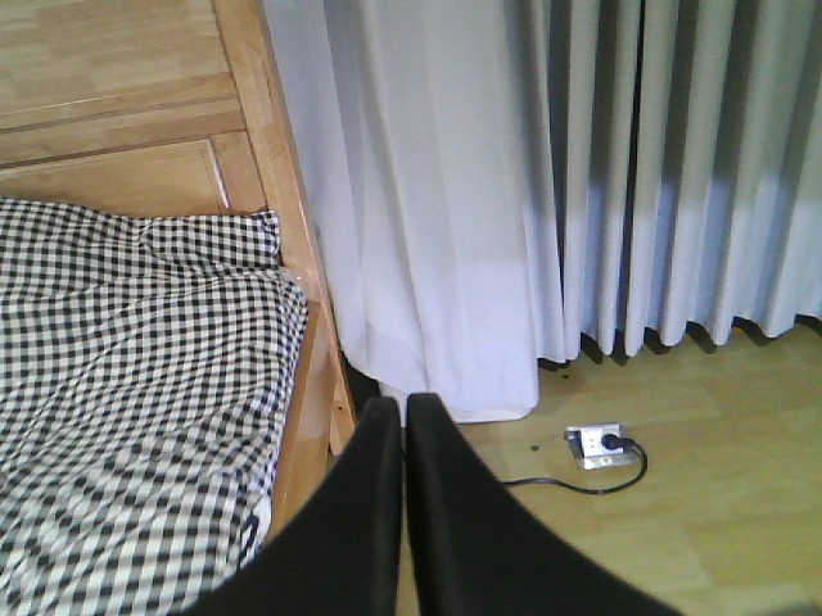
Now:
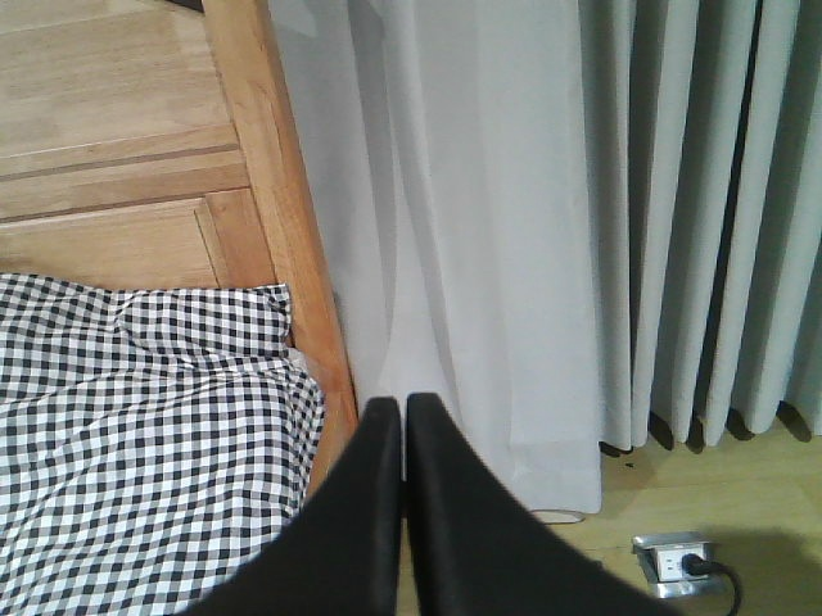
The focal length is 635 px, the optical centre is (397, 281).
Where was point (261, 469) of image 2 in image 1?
[262, 333]
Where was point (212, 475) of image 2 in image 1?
[225, 338]
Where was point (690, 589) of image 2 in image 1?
[608, 461]
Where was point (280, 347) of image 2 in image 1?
[271, 261]
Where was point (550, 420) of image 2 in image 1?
[493, 327]
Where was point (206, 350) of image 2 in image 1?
[212, 262]
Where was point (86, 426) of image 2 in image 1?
[125, 309]
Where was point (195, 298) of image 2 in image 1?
[202, 222]
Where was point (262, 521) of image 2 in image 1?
[265, 364]
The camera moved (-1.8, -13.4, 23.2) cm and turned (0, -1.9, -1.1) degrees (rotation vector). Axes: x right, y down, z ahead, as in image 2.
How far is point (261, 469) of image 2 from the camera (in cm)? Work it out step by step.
In image 1: (262, 333)
Lens distortion: small
Corrected for the turn = (262, 333) rotated by (0, 1.9, 1.1) degrees = (283, 330)
Parallax in y = 330 − 469 = -139 px
Pixels from centre = 330 − 281 = 49 px
Depth = (focal length × move down − pixels from centre × move ahead) ÷ parallax = (635 × (-13.4) − 49 × 23.2) ÷ (-139) = (-8509 − 1136.8) ÷ (-139) = -9645.8 ÷ (-139) = 69.4 cm
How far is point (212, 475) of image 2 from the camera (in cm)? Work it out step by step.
In image 1: (225, 338)
Lens distortion: small
Corrected for the turn = (225, 338) rotated by (0, 1.9, 1.1) degrees = (246, 334)
Parallax in y = 334 − 475 = -141 px
Pixels from centre = 334 − 281 = 53 px
Depth = (focal length × move down − pixels from centre × move ahead) ÷ parallax = (635 × (-13.4) − 53 × 23.2) ÷ (-141) = (-8509 − 1229.6) ÷ (-141) = -9738.6 ÷ (-141) = 69.1 cm
